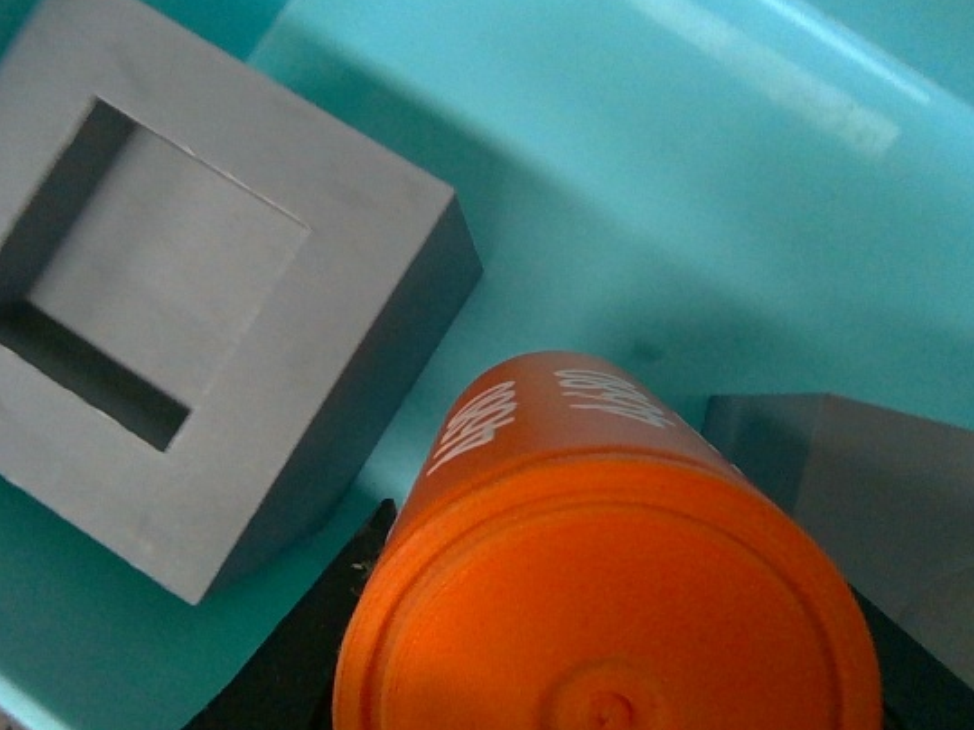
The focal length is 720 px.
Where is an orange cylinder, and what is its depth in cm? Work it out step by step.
Position in the image: (590, 609)
Endpoints: (374, 569), (835, 569)
Apparent span = 835 - 374 = 461 px
True span: about 3.9 cm
Distance from the camera = focal length * true span / apparent span = 720 * 3.9 / 461 = 6.1 cm
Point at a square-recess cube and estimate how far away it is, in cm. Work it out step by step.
Position in the image: (185, 290)
Endpoints: (32, 496), (287, 91)
Apparent span = sqrt((287 - 32)^2 + (496 - 91)^2) = 479 px
True span: about 8.9 cm
Distance from the camera = focal length * true span / apparent span = 720 * 8.9 / 479 = 13.4 cm
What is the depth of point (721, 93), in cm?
21.1
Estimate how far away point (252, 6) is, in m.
0.208
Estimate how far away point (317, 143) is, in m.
0.135
